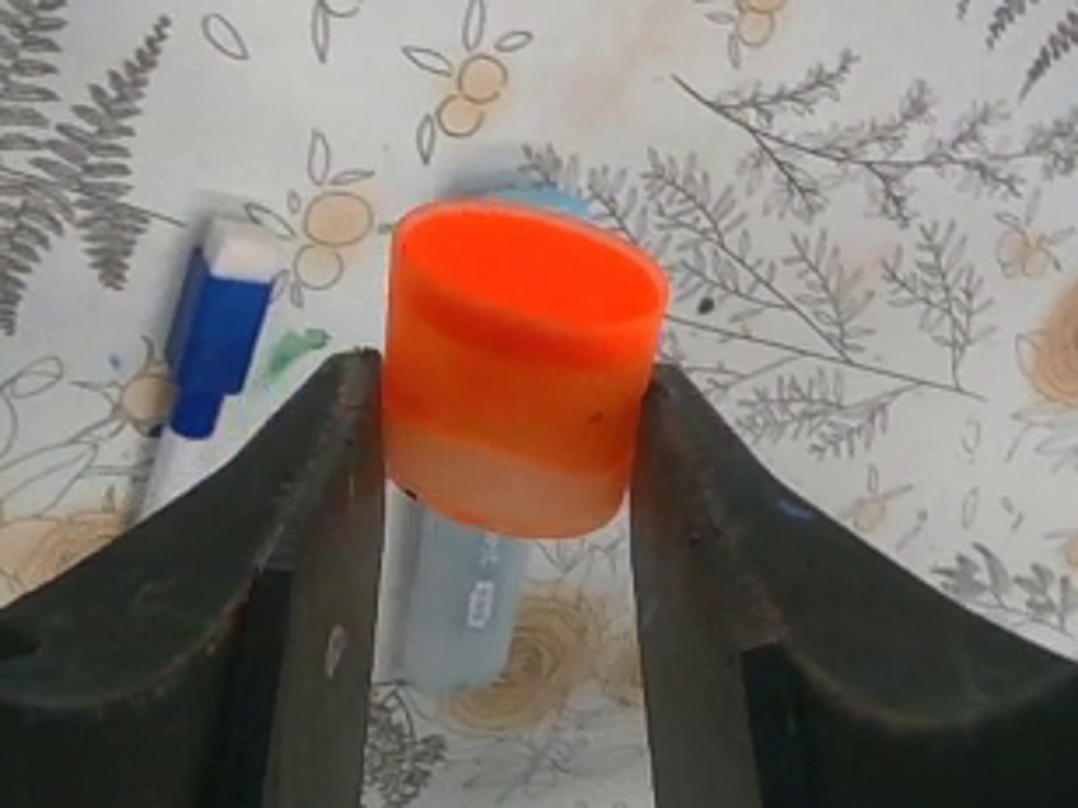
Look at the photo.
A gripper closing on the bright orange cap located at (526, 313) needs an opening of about 26 mm.
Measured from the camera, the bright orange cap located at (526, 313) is 129 mm away.
